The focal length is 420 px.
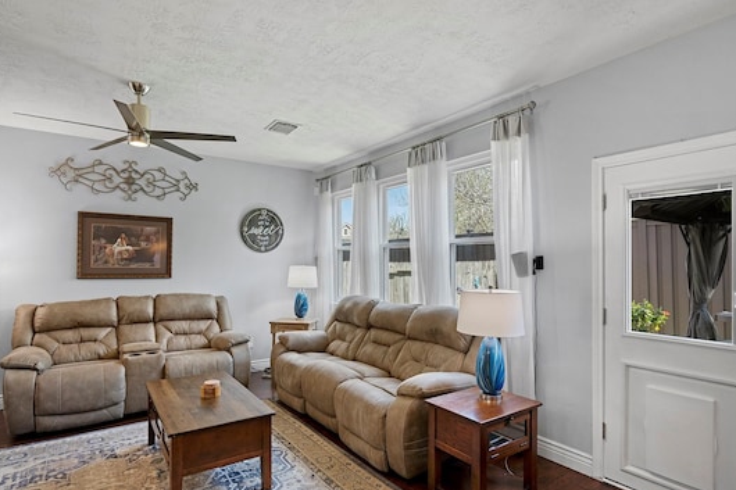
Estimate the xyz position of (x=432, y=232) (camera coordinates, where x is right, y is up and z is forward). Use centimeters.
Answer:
(61, 12, 401)

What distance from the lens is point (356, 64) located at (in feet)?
9.34

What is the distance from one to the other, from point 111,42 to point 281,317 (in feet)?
13.3

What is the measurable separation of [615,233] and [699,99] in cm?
86

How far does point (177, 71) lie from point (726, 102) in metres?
3.35

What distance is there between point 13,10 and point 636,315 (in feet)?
12.9

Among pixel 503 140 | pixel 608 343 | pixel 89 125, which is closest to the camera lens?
pixel 608 343

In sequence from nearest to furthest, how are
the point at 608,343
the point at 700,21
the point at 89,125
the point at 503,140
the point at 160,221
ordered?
the point at 700,21 → the point at 608,343 → the point at 503,140 → the point at 89,125 → the point at 160,221

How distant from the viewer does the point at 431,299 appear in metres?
4.01

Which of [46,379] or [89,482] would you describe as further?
[46,379]

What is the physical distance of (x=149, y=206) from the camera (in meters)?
4.96

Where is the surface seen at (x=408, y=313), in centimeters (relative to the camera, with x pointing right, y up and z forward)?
(37, -62, 385)

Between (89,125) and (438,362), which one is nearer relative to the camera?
(438,362)

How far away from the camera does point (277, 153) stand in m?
5.20

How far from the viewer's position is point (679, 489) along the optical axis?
2.39 m

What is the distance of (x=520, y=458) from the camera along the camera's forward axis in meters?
3.04

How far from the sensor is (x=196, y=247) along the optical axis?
526 cm

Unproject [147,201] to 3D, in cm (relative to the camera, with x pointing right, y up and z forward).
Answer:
(-257, 51, 495)

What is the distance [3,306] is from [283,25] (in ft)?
13.3

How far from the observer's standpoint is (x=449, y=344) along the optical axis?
334 centimetres

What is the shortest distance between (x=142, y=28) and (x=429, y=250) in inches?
110

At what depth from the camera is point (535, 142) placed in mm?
3176

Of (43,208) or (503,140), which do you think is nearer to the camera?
(503,140)
